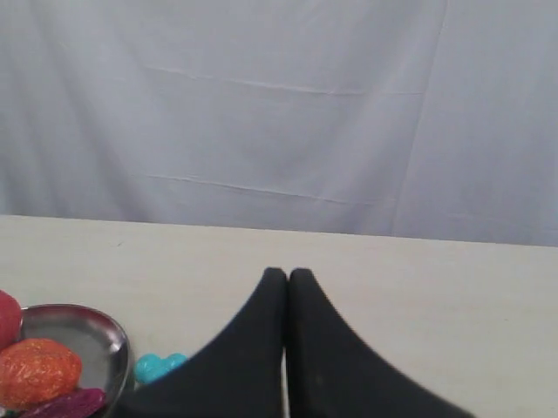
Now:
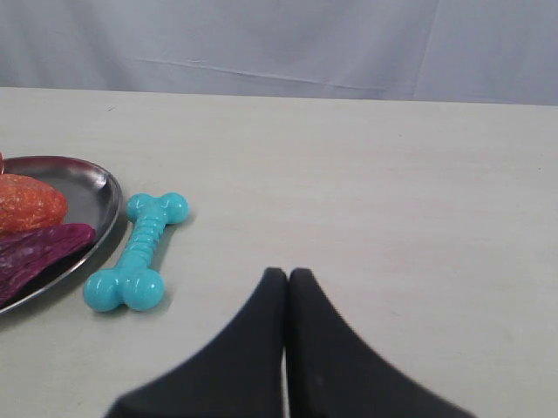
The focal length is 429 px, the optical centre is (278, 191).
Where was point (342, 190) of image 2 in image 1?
hidden
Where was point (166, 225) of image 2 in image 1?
hidden
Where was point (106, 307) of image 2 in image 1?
out of view
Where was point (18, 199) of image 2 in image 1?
[42, 372]
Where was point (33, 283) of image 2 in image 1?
out of view
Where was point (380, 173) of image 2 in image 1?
[366, 323]
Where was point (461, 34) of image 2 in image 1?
[437, 161]
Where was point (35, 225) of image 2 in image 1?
[54, 395]
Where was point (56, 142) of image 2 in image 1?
[69, 283]
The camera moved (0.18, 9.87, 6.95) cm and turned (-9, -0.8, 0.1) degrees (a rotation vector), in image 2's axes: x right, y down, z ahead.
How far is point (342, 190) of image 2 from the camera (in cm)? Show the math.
Match in image 1: hidden, so can't triangulate
Estimated depth ≈ 46.6 cm
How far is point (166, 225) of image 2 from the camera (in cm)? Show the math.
Match in image 1: hidden, so can't triangulate
Estimated depth ≈ 42.4 cm
